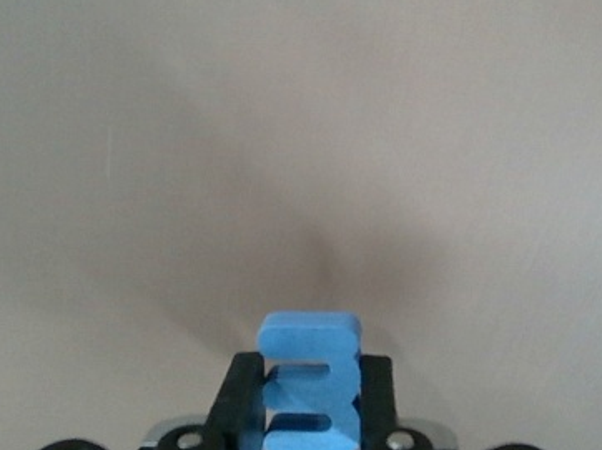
> Range to the surface at column 479, row 337 in inches? A rough figure will do. Write numbers in words.
Seven inches
> distance from the blue notched letter at pixel column 310, row 386 to the surface at column 572, row 186 in inches? A rough figure will do. Write numbers in words.
Three inches
> In the actual world, the surface at column 479, row 337 is how far from the surface at column 348, row 367 in inches? A rough figure will do. Write numbers in words.
Two inches
> does the surface at column 280, row 337 sit further than 14 inches away from the lens
Answer yes or no.
No
